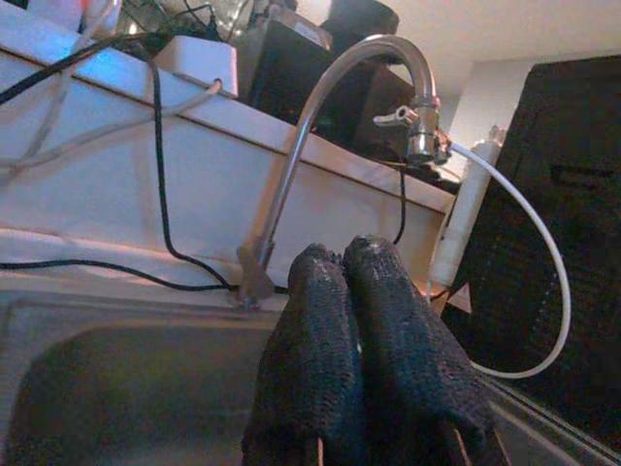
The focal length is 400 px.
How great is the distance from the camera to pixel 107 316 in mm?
373

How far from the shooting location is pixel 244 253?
45.2 cm

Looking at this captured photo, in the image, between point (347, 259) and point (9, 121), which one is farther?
point (9, 121)

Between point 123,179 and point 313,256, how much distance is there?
0.403 meters

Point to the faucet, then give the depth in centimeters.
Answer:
[304, 129], 47.0 centimeters

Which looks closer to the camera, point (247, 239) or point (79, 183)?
point (79, 183)

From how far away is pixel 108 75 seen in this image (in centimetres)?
38.0

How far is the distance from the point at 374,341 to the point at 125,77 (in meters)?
0.419

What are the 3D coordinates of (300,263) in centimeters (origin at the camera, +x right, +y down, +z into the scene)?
(-0.4, 0.6, 8.9)

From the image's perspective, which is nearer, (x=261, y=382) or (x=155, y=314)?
(x=261, y=382)

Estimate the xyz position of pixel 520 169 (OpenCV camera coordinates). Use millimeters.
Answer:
(294, -96, 564)

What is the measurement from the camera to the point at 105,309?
1.254ft

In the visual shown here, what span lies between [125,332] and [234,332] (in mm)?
120

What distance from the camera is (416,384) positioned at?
0.189 ft

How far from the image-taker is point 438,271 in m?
0.656

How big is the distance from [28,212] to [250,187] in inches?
9.45

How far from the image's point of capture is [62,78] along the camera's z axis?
1.189ft

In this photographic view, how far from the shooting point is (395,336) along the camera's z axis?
0.209 feet
